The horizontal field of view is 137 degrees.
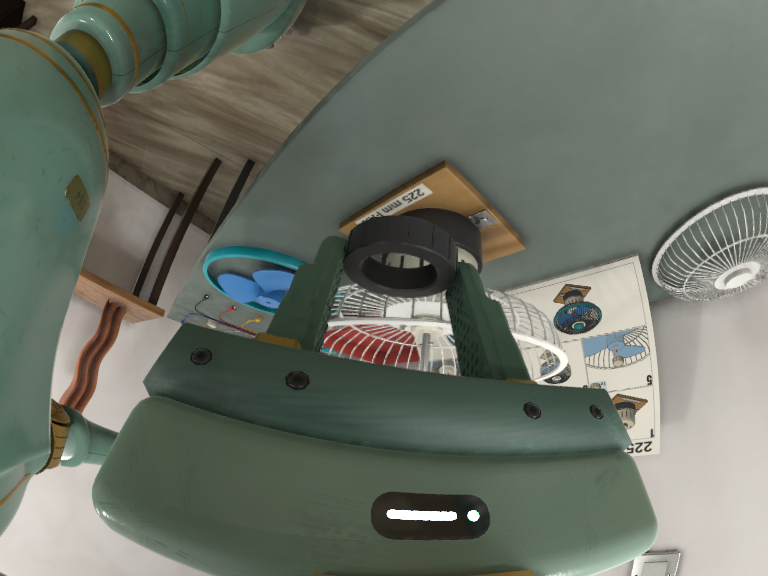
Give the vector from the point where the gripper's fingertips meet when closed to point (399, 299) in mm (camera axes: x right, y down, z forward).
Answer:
(7, 20, 140)

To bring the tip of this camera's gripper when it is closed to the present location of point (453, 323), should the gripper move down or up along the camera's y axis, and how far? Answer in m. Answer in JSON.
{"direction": "down", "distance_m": 0.025}

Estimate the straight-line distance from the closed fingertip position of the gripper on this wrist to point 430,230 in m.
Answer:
0.030

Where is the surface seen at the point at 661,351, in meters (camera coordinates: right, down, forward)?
(0.488, 0.112, 0.410)

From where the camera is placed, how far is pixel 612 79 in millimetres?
158

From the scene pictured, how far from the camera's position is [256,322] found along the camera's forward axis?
84.0 cm

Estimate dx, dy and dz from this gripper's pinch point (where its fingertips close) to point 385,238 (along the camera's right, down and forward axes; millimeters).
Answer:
(-6, -9, -29)

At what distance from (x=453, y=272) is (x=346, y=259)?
1.84 inches

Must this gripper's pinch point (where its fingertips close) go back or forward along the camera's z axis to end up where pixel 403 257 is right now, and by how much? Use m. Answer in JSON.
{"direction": "forward", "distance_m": 0.157}

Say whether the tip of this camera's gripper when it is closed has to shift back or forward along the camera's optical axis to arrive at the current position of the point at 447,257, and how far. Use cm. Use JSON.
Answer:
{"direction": "back", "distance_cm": 2.3}

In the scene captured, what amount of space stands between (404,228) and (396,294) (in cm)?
4.8

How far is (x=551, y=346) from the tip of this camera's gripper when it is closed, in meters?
0.128

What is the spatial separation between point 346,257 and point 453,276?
0.048 meters

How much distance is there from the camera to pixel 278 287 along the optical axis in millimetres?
545

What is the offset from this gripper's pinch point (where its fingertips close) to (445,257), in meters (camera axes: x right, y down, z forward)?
(0.018, -0.003, -0.024)

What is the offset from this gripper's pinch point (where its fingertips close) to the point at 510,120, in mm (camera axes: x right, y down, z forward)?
(94, -123, 66)

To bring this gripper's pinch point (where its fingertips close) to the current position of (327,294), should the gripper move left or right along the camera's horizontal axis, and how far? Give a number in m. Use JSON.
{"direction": "left", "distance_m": 0.026}

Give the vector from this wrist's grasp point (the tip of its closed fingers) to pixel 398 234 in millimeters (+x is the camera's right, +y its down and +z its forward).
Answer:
(-1, -11, -28)

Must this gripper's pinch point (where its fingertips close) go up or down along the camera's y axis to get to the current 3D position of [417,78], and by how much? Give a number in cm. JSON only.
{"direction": "up", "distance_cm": 14.2}

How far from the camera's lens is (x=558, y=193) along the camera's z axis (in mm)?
279
